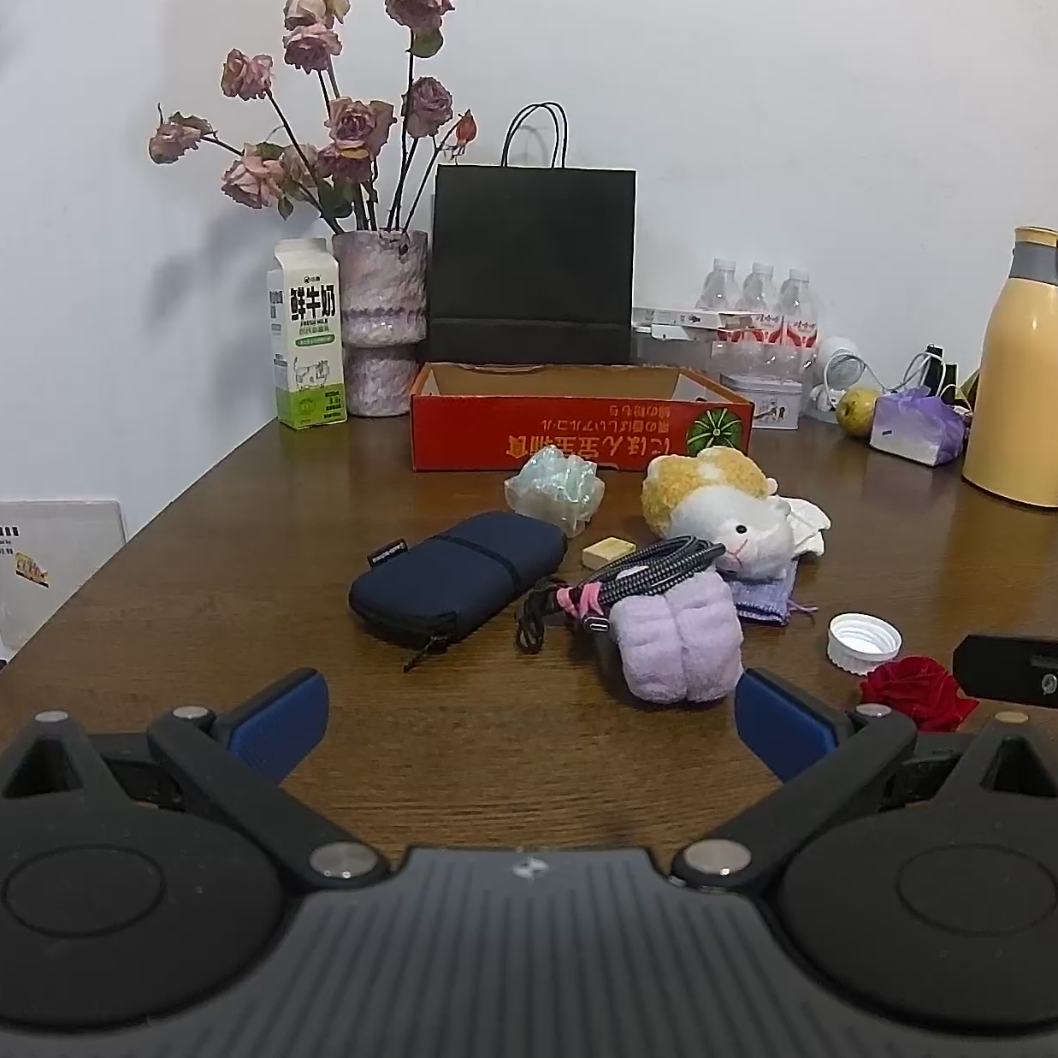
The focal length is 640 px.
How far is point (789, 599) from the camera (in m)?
0.355
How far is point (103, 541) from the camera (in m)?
0.937
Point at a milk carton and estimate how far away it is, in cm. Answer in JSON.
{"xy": [304, 283], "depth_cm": 68.4}
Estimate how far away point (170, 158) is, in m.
0.592
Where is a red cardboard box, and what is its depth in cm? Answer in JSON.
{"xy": [475, 418], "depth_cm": 56.6}
